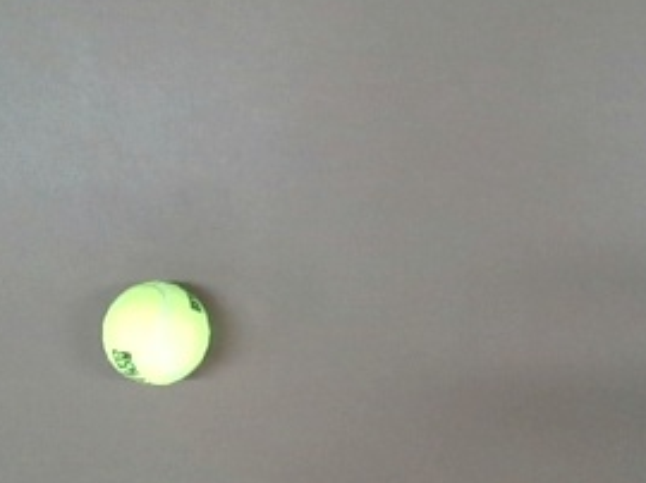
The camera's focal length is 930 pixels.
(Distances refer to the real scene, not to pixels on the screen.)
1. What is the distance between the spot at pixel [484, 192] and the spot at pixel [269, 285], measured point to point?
16.2 cm or so.
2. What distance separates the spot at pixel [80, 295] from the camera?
The spot at pixel [80, 295] sits about 65.3 cm away.
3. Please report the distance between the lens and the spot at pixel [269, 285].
64.7 cm.
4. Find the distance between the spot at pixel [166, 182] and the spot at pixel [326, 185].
Around 11.0 cm.
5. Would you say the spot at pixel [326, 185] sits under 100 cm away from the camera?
Yes
